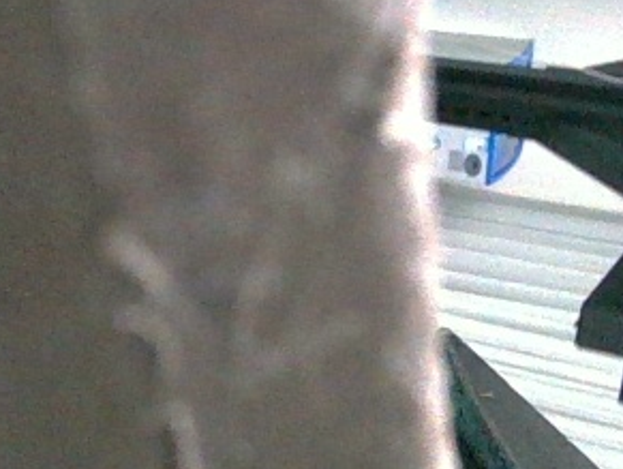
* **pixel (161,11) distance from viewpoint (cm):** 5.9
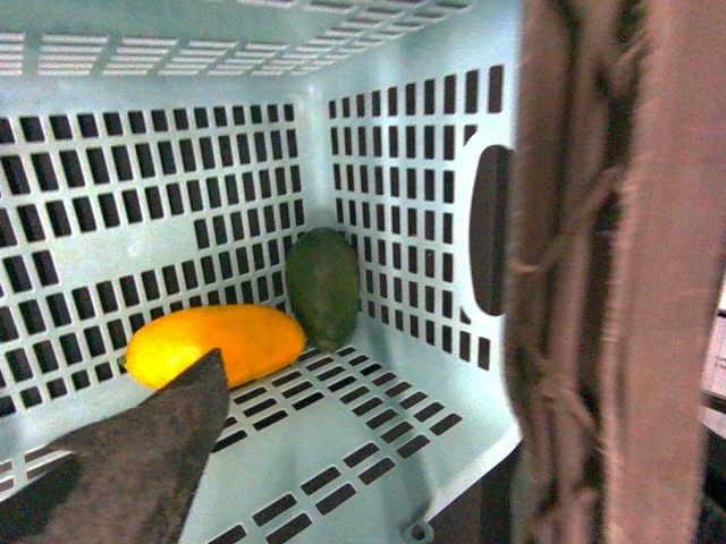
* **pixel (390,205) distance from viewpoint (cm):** 31.9
